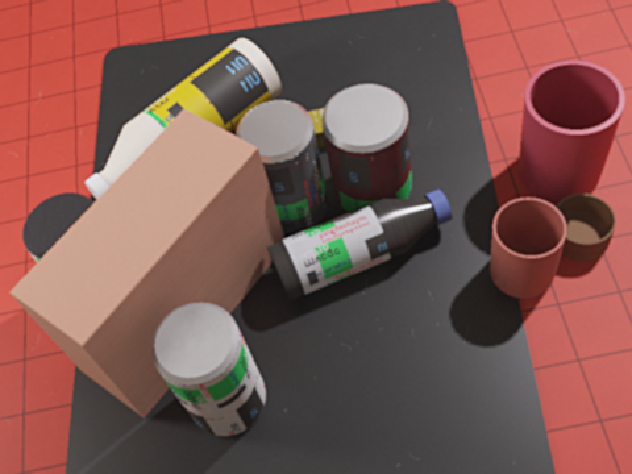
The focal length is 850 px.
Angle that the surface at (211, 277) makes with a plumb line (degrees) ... 0
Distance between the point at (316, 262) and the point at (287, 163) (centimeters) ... 8.9
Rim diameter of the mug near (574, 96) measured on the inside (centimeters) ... 7.2
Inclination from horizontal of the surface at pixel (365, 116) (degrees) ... 0
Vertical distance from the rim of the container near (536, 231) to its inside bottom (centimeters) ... 6.9
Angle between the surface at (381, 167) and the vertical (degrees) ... 0
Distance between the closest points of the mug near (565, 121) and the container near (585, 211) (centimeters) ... 0.9
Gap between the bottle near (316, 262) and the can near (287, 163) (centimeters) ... 1.7
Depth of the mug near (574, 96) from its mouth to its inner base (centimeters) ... 10.2
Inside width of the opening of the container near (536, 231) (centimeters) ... 5.4
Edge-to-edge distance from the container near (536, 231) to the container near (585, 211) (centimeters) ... 0.9
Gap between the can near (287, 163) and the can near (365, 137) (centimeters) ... 0.7
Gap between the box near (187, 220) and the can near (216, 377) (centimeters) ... 1.7
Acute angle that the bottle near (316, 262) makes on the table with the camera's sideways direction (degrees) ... 22
